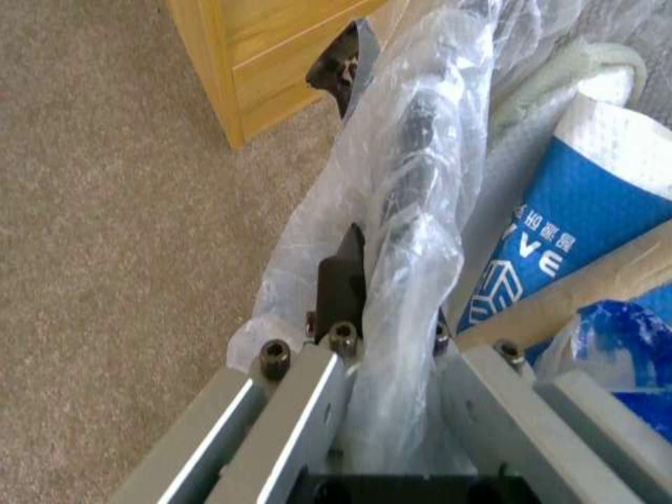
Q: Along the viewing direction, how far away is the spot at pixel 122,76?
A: Approximately 0.412 m.
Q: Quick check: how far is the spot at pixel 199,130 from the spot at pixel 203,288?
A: Approximately 0.146 m.
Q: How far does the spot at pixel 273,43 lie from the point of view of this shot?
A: Approximately 0.348 m.
